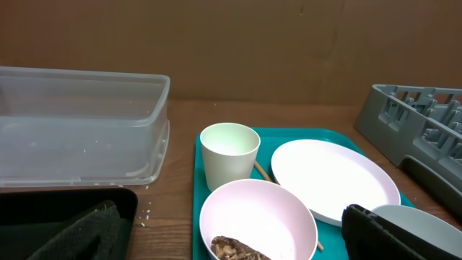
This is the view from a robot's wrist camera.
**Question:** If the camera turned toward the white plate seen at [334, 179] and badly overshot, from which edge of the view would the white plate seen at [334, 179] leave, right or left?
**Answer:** left

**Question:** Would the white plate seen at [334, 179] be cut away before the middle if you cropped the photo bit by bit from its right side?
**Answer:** yes

